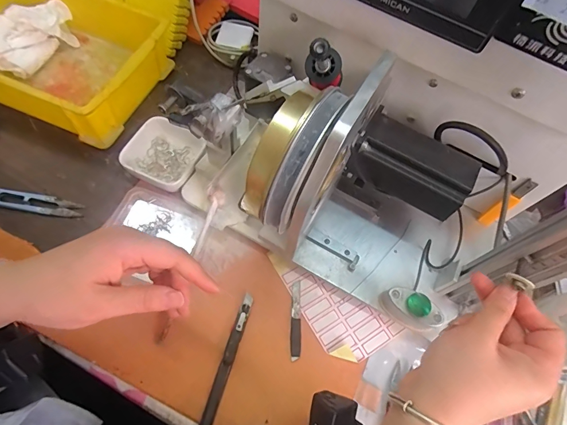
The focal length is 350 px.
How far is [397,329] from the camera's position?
37.8cm

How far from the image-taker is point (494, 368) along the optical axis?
0.24 m

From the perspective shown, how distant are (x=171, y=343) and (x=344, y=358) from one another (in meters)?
0.17

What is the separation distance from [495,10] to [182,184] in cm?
33.2

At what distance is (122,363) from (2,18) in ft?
1.55

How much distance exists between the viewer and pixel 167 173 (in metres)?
0.44

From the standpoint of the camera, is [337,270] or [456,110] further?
[337,270]

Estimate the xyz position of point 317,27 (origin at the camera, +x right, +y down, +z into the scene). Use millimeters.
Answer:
(35, -187, 358)

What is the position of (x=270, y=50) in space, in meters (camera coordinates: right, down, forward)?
(-0.014, -0.180, 0.396)

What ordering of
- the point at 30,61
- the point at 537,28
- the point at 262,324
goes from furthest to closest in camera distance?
the point at 30,61 → the point at 262,324 → the point at 537,28

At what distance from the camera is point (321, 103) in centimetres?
24.4

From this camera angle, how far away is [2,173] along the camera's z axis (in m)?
0.43

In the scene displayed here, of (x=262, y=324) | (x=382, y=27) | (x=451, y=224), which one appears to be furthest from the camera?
(x=451, y=224)

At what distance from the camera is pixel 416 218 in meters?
0.42

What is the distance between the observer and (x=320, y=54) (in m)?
0.24

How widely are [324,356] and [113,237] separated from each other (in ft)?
0.76

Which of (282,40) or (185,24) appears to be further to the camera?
(185,24)

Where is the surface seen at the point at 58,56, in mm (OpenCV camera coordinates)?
(-318, -220, 505)

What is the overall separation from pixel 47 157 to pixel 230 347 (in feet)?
1.06

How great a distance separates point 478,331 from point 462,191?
0.13 metres

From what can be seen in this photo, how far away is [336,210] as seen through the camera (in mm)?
420

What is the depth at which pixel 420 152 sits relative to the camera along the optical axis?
33.8cm
